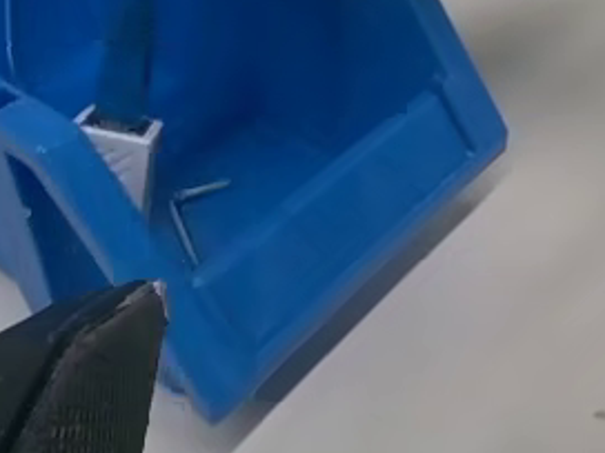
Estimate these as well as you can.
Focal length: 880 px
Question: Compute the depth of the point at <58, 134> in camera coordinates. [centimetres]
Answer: around 17.0 centimetres

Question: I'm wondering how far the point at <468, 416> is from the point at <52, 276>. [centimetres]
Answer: around 10.3 centimetres

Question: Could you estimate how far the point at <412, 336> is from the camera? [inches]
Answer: around 9.1 inches

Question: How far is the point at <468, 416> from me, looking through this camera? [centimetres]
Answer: around 21.3 centimetres

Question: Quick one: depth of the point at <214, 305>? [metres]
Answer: around 0.186 metres

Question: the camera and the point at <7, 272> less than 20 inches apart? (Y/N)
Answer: Y

